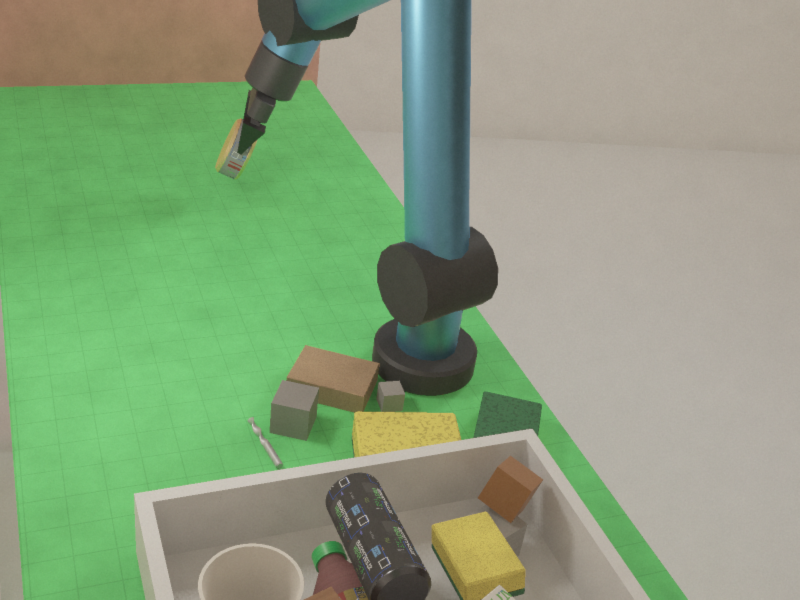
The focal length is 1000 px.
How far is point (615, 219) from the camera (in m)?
3.497
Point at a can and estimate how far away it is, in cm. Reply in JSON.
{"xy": [376, 540], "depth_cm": 83.1}
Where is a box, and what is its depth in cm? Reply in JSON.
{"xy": [336, 377], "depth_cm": 114.2}
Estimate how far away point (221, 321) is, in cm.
125.3
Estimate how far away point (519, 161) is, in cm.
380.6
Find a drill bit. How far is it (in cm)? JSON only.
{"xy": [266, 444], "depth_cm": 106.3}
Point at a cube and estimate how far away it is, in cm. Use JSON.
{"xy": [510, 489], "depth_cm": 94.8}
